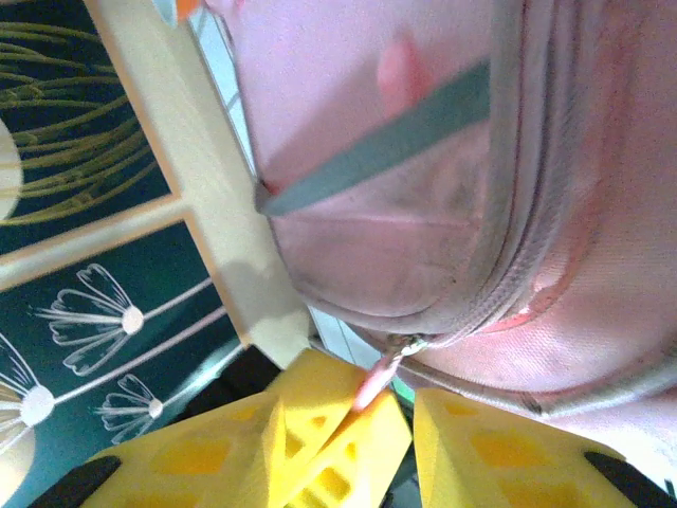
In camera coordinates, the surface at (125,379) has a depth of 64 cm.
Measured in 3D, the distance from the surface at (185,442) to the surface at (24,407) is 68 cm.
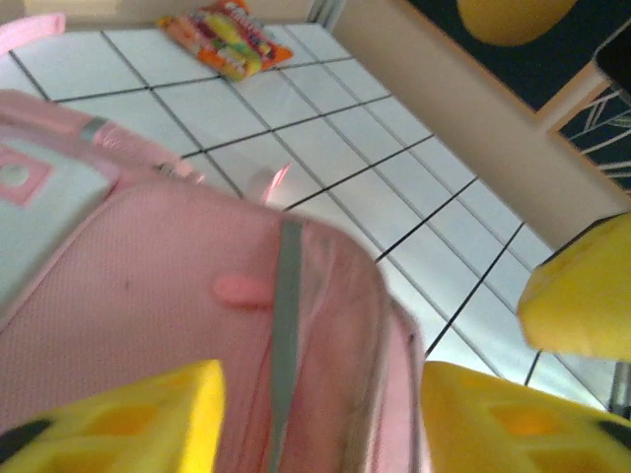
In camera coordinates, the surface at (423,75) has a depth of 67 cm.
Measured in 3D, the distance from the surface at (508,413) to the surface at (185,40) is 52 cm.
